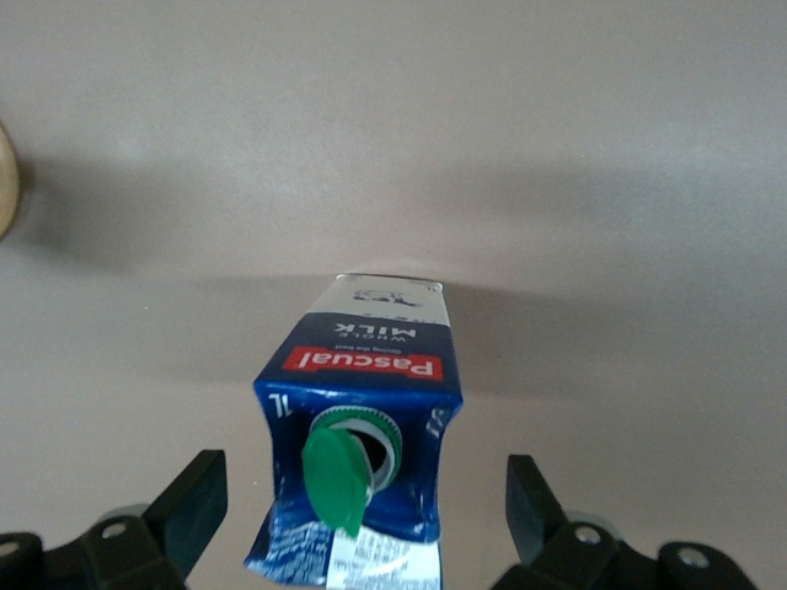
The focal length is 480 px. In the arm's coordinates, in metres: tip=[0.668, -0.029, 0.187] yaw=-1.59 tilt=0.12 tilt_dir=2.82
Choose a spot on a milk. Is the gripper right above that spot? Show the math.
Milk: pixel (363, 407)
Where the gripper would land: (367, 480)
Error right in the image ≈ 0.000 m
Error up in the image ≈ 0.031 m
Image right, in the arm's axes = (cos(yaw), sin(yaw)) = (cos(-1.59), sin(-1.59)) = (-0.019, -1.000)
Image up, in the arm's axes = (-sin(yaw), cos(yaw)) = (1.000, -0.019)
Move = error right × image right + error up × image up = 0.000 × (-0.019, -1.000) + 0.031 × (1.000, -0.019) = (0.031, -0.001) m
Target = tip + move = (0.668, -0.029) + (0.031, -0.001) = (0.699, -0.030) m
Length of the move = √(0.031² + (-0.001)²) = 0.031 m
Lined up (within 0.02 m)? 0.031 ≥ 0.02, so no
